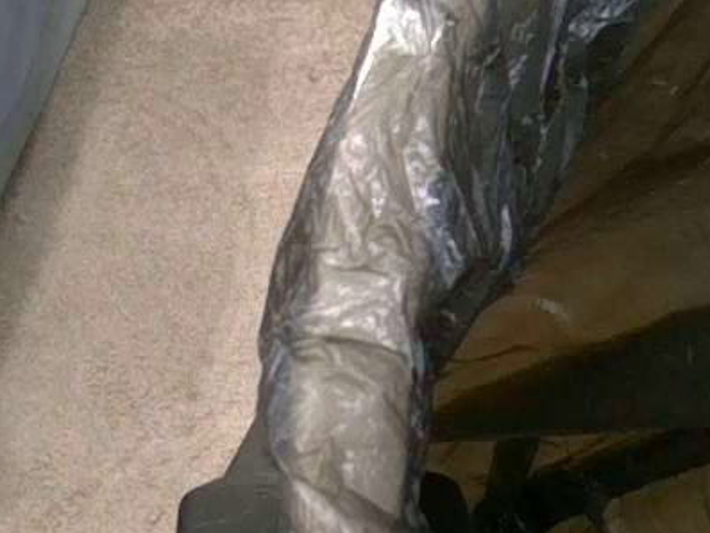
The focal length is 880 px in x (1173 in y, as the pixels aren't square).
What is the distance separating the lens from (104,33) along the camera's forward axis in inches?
41.53

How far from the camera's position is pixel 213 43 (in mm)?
1027

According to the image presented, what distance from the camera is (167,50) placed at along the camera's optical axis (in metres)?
1.02

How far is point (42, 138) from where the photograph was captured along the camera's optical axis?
37.11 inches

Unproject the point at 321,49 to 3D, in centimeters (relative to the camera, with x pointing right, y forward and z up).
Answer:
(-4.1, 100.6, 17.9)

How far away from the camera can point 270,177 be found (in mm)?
882

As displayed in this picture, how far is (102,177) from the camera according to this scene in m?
0.90

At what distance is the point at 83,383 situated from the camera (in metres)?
0.74

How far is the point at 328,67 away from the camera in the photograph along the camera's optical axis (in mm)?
989

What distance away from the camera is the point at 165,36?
3.422ft

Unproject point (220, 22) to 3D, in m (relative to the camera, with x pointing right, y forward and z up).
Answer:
(-0.160, 1.051, 0.214)

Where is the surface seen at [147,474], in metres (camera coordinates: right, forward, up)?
(-0.166, 0.681, -0.125)
